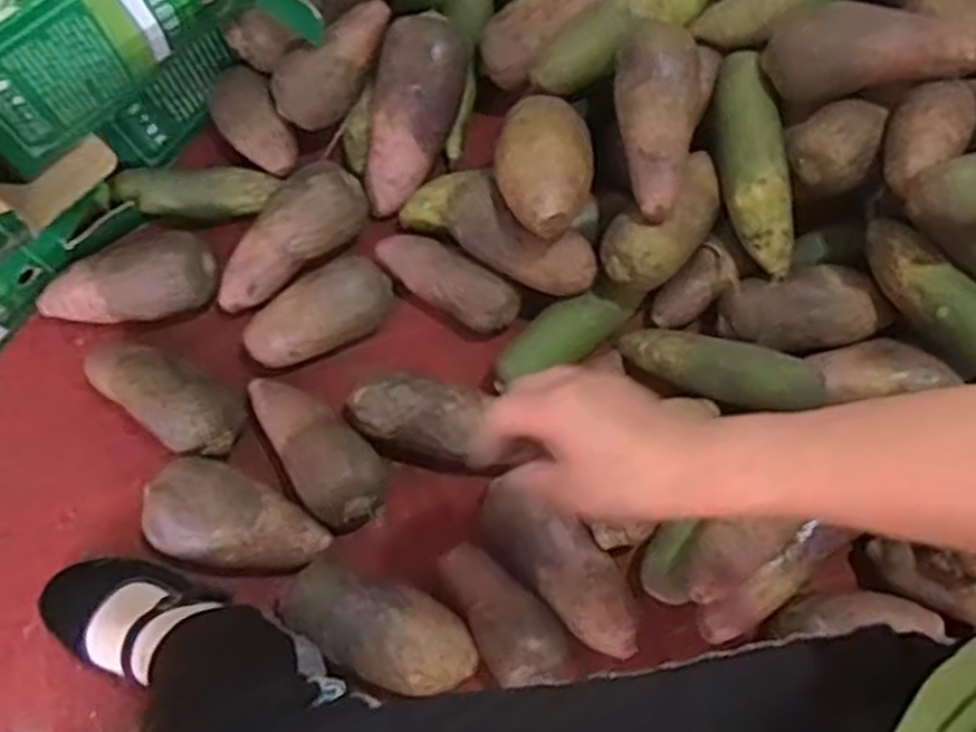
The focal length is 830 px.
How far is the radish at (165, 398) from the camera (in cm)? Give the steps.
Endpoints: (91, 349), (235, 443)
True size ≈ 15.5 cm
Size in pixels = √((235 - 91)² + (443 - 349)²) = 172 px
Distance = focal length · true size / size in pixels = 830 · 15.5 / 172 = 74.8 cm
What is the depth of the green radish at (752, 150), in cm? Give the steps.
Endpoints: (741, 51), (775, 279)
True size ≈ 20.3 cm
Size in pixels = √((775 - 741)² + (279 - 51)²) = 231 px
Distance = focal length · true size / size in pixels = 830 · 20.3 / 231 = 72.9 cm
